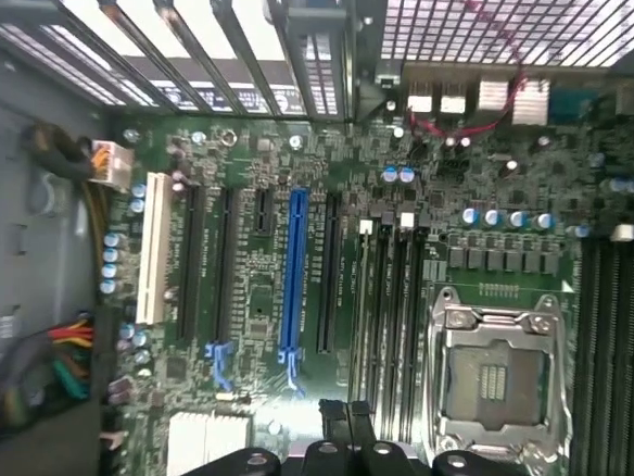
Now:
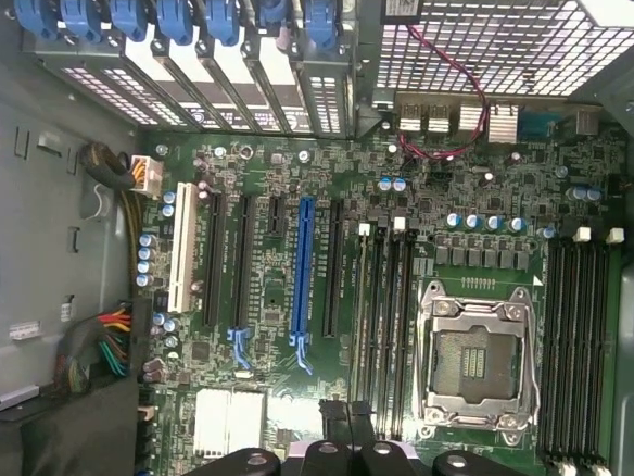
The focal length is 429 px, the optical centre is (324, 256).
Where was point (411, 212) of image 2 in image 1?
[421, 207]
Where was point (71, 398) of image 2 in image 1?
[9, 432]
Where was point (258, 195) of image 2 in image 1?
[243, 187]
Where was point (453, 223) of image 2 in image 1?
[469, 220]
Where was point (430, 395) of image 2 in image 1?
[442, 420]
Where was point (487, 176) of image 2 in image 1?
[510, 165]
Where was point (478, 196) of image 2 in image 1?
[498, 188]
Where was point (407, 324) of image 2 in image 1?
[416, 337]
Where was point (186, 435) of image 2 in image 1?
[159, 465]
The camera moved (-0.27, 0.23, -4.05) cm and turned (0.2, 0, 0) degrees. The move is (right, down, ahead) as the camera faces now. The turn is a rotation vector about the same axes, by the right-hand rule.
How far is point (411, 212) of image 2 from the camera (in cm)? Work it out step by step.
Match in image 1: (421, 207)
Lens distortion: small
With the camera's turn undone = (421, 207) rotated by (-0.2, 0, 0) degrees = (421, 209)
Disparity in x = 421 - 411 = 10 px
Pixels from centre = 421 - 324 = 97 px
Depth = (focal length × move right - pixels from centre × move ahead) / disparity = (429 × (-0.27) - 97 × (-4.05)) / 10 = (-115.83 - (-392.85)) / 10 = 277.02 / 10 = 27.7 cm
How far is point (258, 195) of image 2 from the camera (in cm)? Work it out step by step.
Match in image 1: (243, 187)
Lens distortion: small
With the camera's turn undone = (243, 187) rotated by (-0.2, 0, 0) degrees = (243, 189)
Disparity in x = 243 - 258 = -15 px
Pixels from centre = 243 - 324 = -81 px
Depth = (focal length × move right - pixels from centre × move ahead) / disparity = (429 × (-0.27) - (-81) × (-4.05)) / (-15) = (-115.83 - 328.05) / (-15) = -443.88 / (-15) = 29.6 cm
